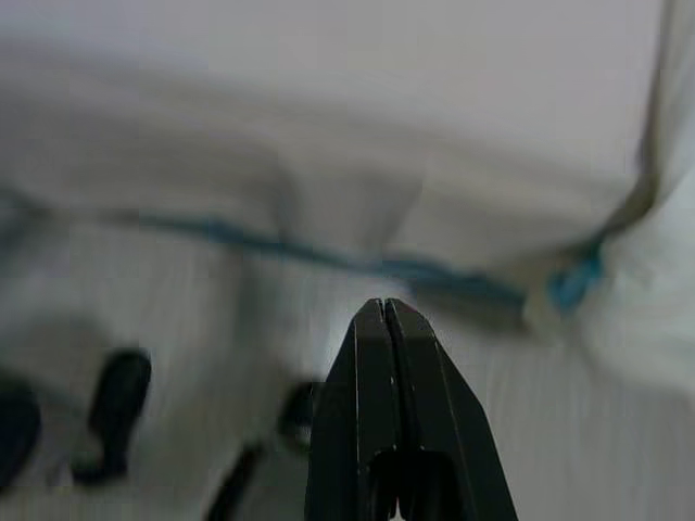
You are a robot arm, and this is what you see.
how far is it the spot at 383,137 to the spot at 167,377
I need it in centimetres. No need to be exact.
It's about 55 centimetres.

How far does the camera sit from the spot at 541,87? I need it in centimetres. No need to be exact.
23 centimetres from the camera.

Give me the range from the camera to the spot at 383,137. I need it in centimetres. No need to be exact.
Approximately 25 centimetres.

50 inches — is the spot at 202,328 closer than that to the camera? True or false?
true

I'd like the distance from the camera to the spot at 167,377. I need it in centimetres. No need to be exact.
Looks like 64 centimetres.

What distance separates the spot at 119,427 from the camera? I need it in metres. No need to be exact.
Somewhere near 0.61 metres.

